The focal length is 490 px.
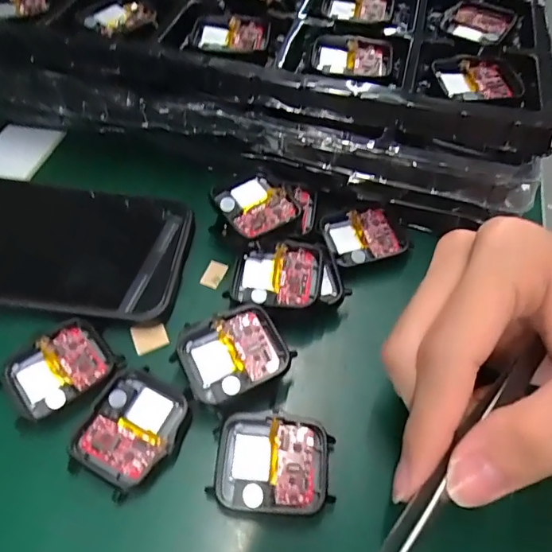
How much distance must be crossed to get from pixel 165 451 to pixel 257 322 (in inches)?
2.56

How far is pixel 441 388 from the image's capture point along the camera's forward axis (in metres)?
0.16

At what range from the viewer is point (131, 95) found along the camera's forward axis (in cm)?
26.3

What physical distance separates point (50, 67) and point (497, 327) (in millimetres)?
257

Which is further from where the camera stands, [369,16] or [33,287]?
[369,16]

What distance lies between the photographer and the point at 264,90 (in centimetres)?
24.1

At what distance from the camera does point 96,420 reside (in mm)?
201

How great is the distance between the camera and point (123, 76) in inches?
10.19

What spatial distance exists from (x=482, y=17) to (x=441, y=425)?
0.827 feet

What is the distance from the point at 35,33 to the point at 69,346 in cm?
16.8

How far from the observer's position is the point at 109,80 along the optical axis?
0.26 meters

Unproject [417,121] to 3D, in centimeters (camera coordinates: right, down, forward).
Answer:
(6.8, -7.4, 23.2)

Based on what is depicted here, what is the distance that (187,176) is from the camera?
305 mm

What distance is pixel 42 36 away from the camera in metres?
0.26

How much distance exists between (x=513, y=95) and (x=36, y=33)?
0.25 meters

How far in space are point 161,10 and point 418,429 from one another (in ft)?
0.84

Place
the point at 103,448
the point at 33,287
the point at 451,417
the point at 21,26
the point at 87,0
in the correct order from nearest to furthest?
1. the point at 451,417
2. the point at 103,448
3. the point at 33,287
4. the point at 21,26
5. the point at 87,0

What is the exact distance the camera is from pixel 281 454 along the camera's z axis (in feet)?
0.64

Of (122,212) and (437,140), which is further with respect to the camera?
(122,212)

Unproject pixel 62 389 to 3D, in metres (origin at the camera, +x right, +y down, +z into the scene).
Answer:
(-0.091, 0.048, 0.207)

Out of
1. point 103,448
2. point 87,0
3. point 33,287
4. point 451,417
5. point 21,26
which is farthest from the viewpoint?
point 87,0

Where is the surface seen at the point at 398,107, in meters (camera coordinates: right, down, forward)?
(0.058, -0.080, 0.233)

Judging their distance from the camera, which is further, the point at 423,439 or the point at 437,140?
the point at 437,140
